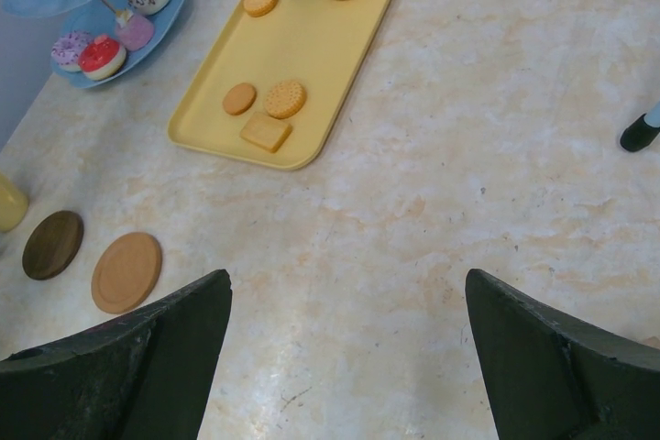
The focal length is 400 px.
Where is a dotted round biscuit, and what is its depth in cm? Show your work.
Position in the image: (286, 95)
Endpoints: (269, 115), (300, 84)
Span in pixels = √((300 − 269)² + (115 − 84)²) = 44 px
Physical span ≈ 4.8 cm
Distance from the camera = focal length × physical span ÷ span in pixels = 400 × 4.8 ÷ 44 = 43.6 cm
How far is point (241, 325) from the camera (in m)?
0.36
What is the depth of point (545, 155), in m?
0.33
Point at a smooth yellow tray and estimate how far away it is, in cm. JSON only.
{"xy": [302, 43], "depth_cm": 47.4}
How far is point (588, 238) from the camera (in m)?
0.29
